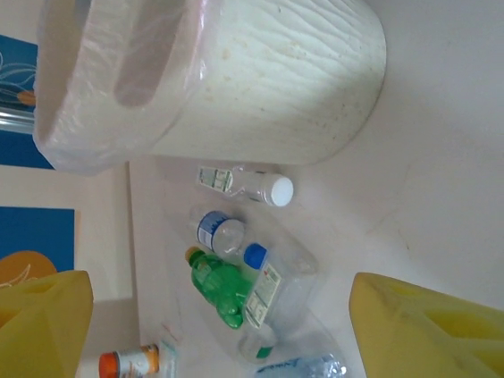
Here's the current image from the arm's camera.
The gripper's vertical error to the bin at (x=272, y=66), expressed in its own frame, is 1.7 cm up.
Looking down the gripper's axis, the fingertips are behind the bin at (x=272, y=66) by 21.2 cm.
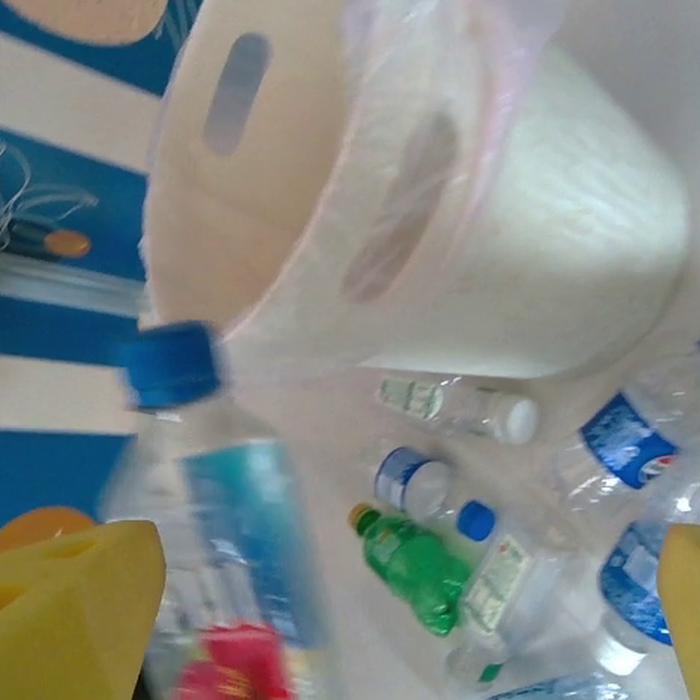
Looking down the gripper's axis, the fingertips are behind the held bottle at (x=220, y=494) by 6.3 cm.
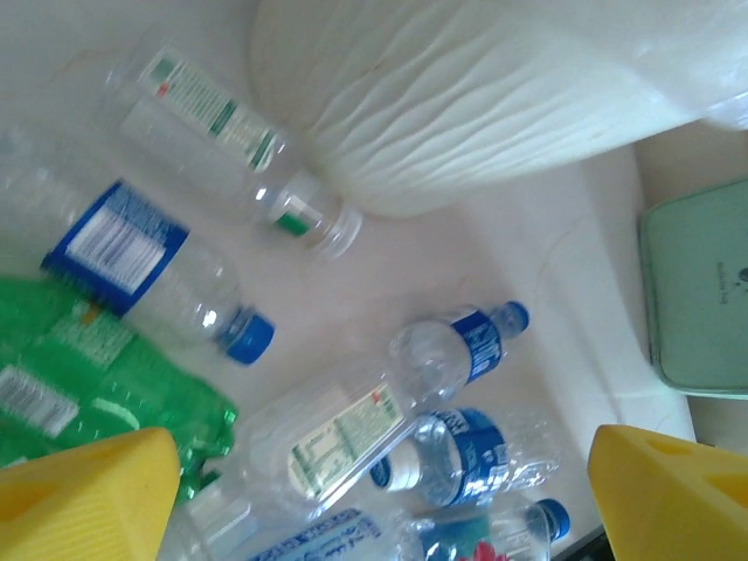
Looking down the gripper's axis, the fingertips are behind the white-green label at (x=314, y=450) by 11.0 cm.
